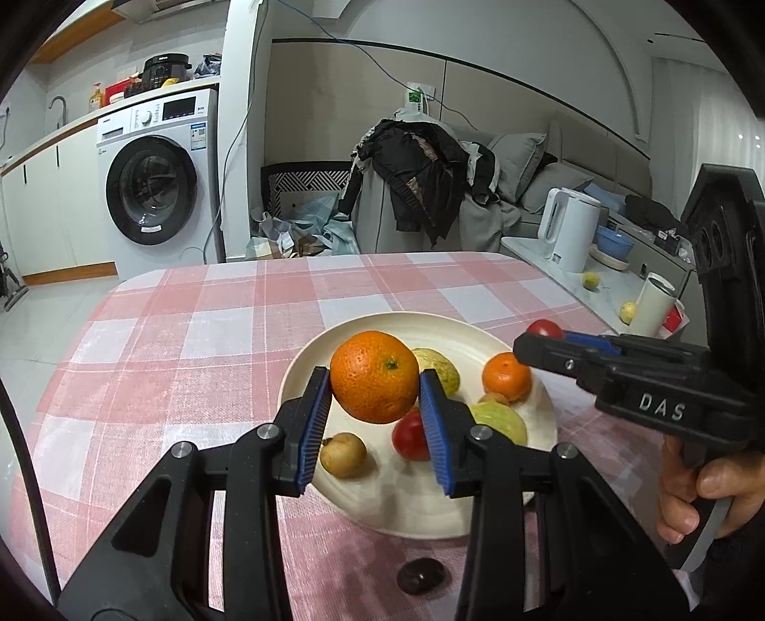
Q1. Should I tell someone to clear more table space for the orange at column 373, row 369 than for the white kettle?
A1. No

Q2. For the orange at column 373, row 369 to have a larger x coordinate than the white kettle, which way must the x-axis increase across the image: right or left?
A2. Left

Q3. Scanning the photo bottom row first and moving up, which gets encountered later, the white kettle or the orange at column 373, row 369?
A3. The white kettle

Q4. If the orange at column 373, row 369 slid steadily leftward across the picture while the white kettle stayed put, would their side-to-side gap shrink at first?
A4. No

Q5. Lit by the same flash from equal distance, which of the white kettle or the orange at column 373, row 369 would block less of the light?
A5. The orange

